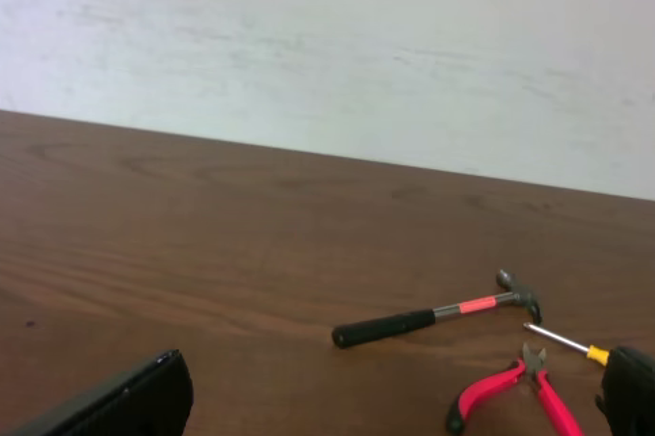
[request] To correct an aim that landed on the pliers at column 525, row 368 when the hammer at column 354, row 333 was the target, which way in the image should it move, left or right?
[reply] Left
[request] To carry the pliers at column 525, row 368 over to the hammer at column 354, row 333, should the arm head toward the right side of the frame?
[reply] No
